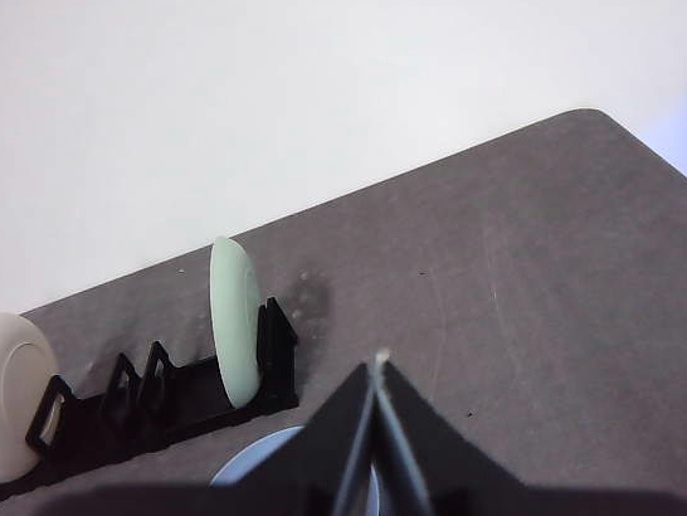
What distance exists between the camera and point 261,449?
606mm

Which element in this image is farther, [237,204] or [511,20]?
[237,204]

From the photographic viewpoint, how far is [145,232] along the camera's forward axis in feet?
3.265

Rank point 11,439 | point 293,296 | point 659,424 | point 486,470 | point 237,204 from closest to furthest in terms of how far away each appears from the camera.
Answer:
point 486,470, point 659,424, point 11,439, point 293,296, point 237,204

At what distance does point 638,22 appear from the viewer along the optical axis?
0.859 metres

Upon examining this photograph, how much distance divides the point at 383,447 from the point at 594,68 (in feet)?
3.109

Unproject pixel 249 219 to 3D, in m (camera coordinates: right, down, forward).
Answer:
(-0.163, -0.067, 1.003)

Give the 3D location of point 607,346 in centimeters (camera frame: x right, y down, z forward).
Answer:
(27.4, 9.2, 57.5)

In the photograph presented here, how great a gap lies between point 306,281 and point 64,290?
0.489m

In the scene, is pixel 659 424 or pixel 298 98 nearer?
pixel 659 424

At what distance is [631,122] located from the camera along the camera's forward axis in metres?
0.960

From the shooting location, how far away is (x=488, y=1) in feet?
2.715

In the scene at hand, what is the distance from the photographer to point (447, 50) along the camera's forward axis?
34.06 inches

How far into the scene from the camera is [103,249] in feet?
3.304

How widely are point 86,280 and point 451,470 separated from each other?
106.8 centimetres

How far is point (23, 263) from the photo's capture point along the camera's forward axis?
1007 mm

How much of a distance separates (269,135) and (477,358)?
50.1 cm
